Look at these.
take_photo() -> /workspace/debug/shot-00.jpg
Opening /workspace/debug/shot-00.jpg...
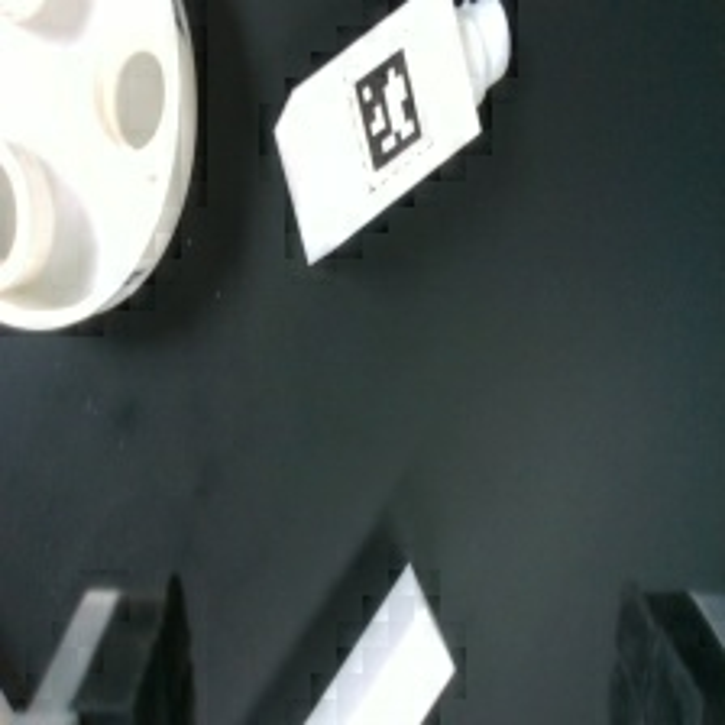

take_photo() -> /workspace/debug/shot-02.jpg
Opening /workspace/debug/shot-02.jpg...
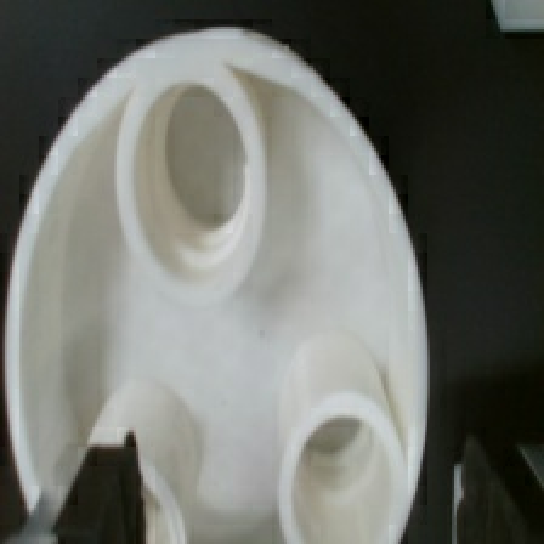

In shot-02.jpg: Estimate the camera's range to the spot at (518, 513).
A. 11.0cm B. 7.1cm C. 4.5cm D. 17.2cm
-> B.
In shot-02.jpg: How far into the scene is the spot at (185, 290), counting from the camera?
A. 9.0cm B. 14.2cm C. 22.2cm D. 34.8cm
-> A.
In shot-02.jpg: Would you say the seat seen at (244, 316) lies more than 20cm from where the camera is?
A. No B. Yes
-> A.
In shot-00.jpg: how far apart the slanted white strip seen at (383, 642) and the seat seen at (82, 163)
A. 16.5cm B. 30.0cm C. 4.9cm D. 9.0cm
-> A.
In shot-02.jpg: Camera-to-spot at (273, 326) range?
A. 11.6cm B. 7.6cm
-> A.
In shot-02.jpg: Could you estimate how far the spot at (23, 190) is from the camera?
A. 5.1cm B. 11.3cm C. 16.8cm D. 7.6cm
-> B.
